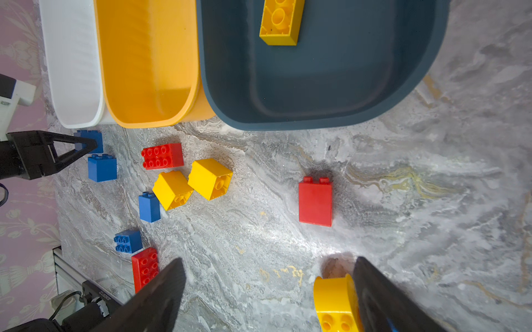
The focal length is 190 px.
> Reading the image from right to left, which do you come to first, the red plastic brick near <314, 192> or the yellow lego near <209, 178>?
the red plastic brick
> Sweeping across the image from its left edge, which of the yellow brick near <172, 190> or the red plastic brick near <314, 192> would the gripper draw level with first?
the yellow brick
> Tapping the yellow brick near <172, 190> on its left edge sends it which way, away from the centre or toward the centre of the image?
toward the centre
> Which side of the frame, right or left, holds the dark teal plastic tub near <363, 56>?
right
